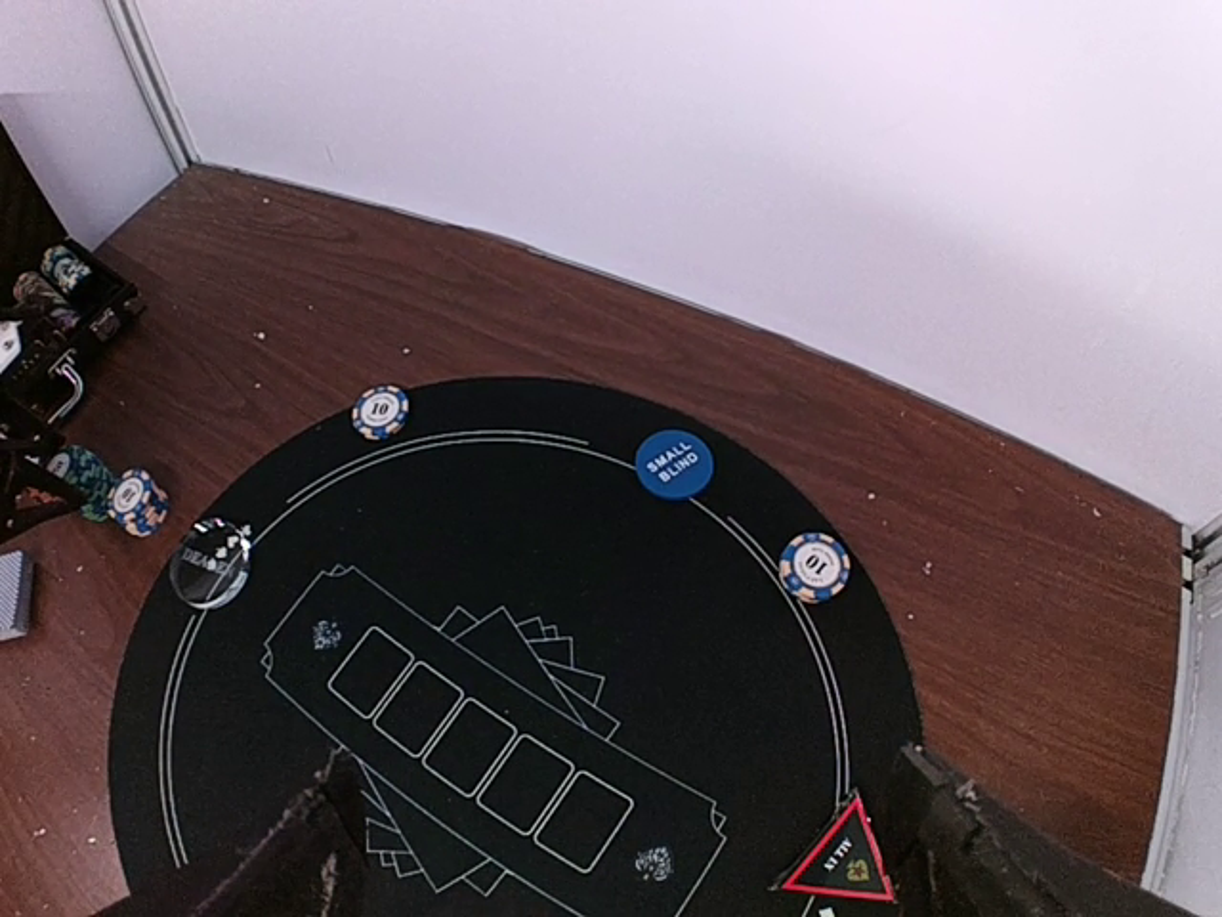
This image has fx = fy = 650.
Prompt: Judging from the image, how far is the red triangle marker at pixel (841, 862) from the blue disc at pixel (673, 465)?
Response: 25.0 centimetres

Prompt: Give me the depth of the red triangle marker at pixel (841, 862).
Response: 26.6 centimetres

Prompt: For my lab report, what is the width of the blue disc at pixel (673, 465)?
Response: 5.0 centimetres

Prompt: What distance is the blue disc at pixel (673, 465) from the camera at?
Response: 40.0 centimetres

